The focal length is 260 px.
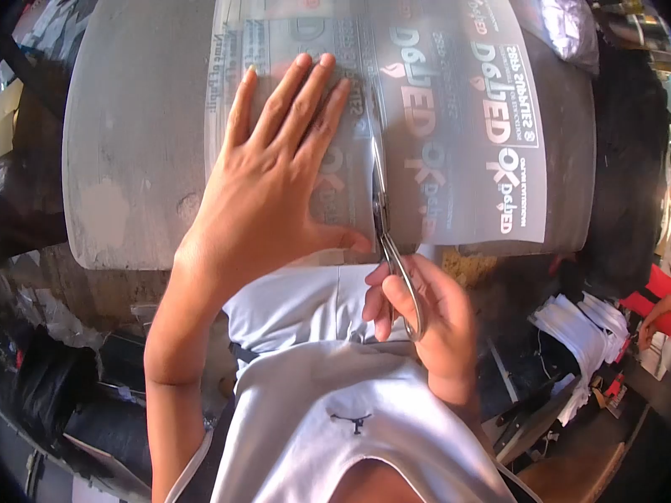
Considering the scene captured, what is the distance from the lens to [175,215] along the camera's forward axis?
0.203 meters

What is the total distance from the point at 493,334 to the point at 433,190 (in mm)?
1667

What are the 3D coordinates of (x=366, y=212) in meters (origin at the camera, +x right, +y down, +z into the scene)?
(0.029, -0.036, 0.239)

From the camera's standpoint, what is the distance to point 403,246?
0.881ft

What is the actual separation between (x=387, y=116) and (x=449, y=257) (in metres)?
1.183

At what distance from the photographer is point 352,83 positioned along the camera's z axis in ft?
0.653

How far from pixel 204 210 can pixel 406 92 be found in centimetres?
20.0

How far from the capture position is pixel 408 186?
0.745 feet

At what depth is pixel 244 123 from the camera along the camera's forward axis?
183 mm

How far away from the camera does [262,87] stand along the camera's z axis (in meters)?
0.184

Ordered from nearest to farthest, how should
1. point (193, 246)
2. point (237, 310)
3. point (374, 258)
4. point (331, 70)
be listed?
point (193, 246), point (331, 70), point (374, 258), point (237, 310)

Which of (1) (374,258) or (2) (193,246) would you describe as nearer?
(2) (193,246)

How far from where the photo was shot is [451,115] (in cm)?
21.1

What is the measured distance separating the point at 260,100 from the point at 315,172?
8.2cm

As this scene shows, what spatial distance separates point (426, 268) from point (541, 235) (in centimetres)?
15.0

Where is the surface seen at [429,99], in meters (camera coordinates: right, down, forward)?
(0.088, -0.144, 0.203)

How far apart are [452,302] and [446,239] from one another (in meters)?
0.074

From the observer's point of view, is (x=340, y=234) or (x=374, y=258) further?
(x=374, y=258)

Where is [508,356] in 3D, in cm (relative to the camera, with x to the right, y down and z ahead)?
(126.1, 77.5, 147.9)

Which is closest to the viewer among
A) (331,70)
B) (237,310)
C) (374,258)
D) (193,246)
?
(193,246)

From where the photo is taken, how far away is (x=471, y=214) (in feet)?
0.794

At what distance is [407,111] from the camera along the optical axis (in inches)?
8.02
